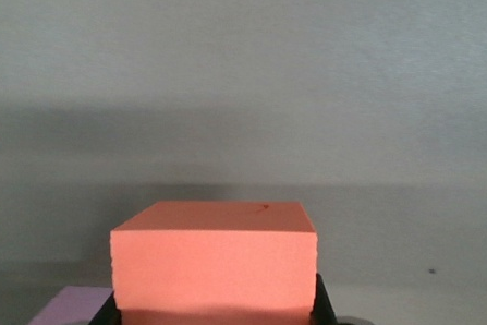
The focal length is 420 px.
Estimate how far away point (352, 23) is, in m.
0.240
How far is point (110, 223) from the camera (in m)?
0.261
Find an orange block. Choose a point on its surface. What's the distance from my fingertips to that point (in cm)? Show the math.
Where the fingertips would meet: pixel (220, 292), depth ≈ 16.4 cm
Orange block: pixel (216, 278), depth ≈ 12.5 cm
Ahead = object depth - fingertip depth = 12.5 - 16.4 = -3.9 cm
Right of the fingertips ≈ 0.1 cm
Down from the fingertips ≈ -1.8 cm
Straight-line distance = √(ahead² + right² + down²) = √((-3.9)² + 0.1² + (-1.8)²) = 4.3 cm
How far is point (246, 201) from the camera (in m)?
0.256
